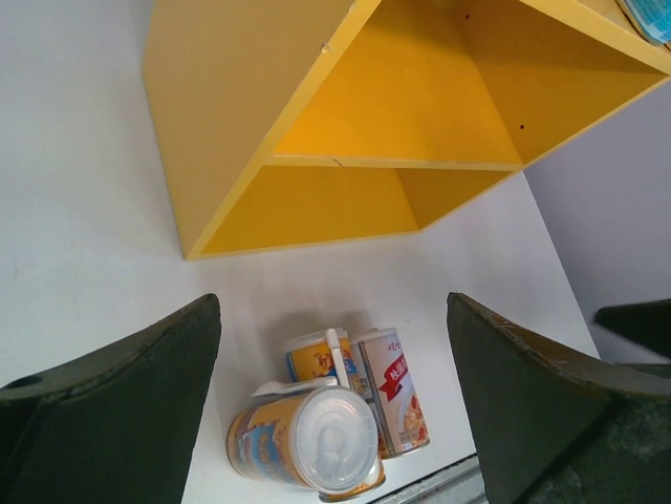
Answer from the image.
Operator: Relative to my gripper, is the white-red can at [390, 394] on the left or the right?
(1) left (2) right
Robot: (2)
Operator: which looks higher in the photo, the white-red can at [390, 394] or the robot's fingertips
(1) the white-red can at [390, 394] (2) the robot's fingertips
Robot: (2)
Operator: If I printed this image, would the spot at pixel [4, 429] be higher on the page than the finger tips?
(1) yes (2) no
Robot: (2)
